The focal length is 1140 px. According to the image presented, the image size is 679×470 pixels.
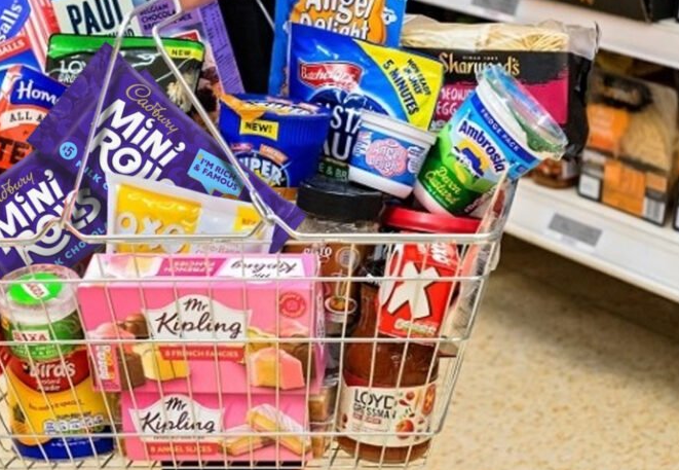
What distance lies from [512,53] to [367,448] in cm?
38

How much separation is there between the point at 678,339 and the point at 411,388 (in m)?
1.31

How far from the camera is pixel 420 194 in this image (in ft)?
3.30

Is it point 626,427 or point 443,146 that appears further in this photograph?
point 626,427

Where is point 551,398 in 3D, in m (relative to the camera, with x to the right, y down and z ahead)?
(0.37, 0.28, 1.98)

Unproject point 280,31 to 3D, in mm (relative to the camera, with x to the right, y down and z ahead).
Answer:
(-57, -200, 1115)

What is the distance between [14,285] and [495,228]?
0.39m

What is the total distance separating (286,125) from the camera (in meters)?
1.00

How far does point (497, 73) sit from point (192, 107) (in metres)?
0.28

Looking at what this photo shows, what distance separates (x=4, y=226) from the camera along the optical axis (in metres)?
0.97

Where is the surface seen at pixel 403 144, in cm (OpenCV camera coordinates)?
(6, -8, 99)

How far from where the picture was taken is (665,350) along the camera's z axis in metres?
2.11

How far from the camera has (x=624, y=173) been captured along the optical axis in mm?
2042

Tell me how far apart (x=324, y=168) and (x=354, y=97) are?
7cm

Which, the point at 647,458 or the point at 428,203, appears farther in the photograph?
the point at 647,458

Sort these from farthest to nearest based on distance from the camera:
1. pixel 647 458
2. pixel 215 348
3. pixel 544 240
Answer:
pixel 544 240 > pixel 647 458 > pixel 215 348

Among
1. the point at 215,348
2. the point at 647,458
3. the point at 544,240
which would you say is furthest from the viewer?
the point at 544,240

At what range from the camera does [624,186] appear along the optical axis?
2050 mm

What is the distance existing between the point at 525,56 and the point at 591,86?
3.56 ft

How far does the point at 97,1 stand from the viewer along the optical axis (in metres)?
1.12

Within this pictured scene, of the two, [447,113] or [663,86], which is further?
[663,86]

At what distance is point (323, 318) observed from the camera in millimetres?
951

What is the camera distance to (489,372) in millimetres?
2057
